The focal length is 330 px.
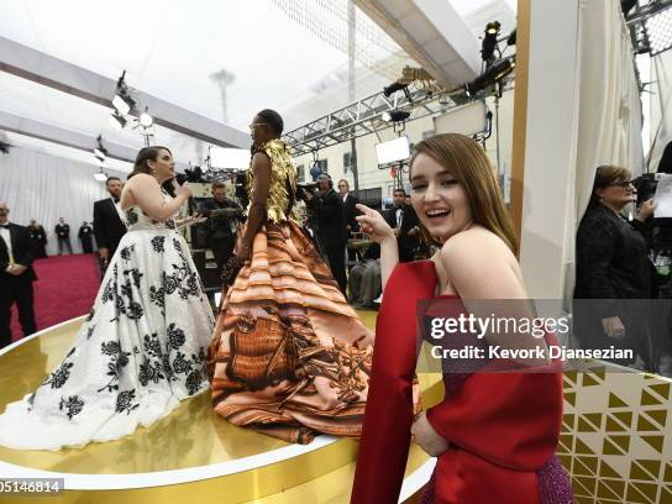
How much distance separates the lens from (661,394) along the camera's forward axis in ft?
3.45

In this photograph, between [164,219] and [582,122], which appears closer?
[582,122]

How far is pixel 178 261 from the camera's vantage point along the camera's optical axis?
2.26 m

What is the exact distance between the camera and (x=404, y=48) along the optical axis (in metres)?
4.70

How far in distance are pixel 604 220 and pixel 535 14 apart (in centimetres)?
114

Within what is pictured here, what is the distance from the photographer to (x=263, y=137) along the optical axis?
2211 mm

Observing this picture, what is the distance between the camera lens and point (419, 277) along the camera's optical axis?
769 millimetres

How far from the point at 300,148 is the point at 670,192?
10.8 m

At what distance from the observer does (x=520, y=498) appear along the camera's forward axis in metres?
0.62

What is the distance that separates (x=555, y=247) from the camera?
63.1 inches

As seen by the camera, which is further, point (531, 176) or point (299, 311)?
point (299, 311)

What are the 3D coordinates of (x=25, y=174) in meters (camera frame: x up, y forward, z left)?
(3.56, 16.01, 14.29)

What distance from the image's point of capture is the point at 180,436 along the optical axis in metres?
1.76

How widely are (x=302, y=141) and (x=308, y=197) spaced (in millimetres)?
8425

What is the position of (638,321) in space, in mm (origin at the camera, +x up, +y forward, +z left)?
(-414, 1918, -1794)

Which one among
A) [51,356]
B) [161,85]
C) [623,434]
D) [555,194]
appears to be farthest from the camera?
[161,85]

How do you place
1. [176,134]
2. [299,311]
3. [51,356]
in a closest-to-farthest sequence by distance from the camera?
[299,311]
[51,356]
[176,134]

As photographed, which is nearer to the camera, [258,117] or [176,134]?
[258,117]

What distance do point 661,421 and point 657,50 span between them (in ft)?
20.9

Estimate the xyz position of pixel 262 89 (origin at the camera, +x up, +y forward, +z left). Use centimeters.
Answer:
(339, 705, 152)

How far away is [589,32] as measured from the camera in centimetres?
161

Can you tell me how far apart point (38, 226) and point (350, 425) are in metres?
18.8

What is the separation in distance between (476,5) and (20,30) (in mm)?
7327
